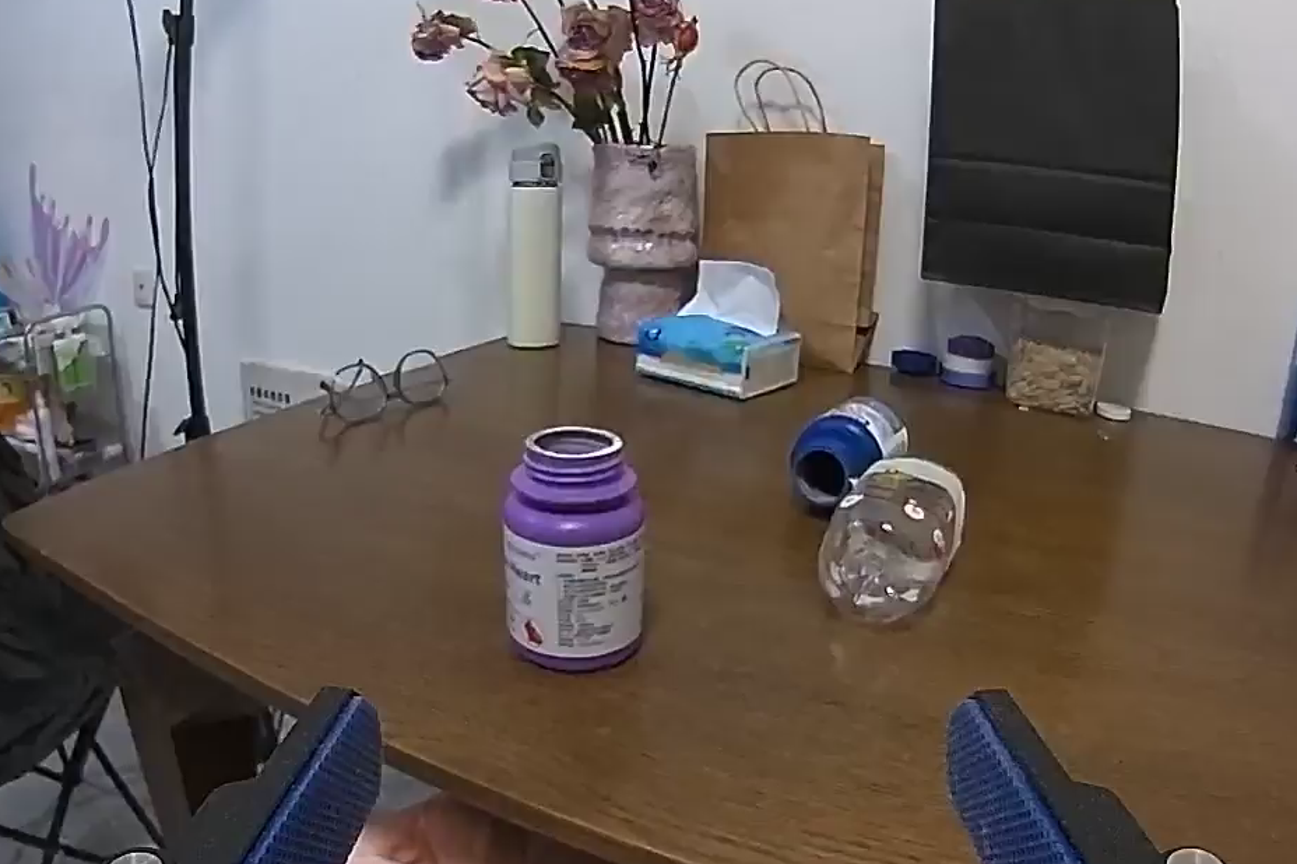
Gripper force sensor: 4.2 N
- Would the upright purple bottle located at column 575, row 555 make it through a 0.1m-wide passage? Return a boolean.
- true
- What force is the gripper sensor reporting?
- 4.2 N
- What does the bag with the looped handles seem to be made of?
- It seems to be made of brown paper.
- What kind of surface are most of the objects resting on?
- They are resting on a brown wooden table.
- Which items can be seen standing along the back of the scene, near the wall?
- There is a pale flask, a vase of flowers, a paper bag, a pack of tissues and a clear container.
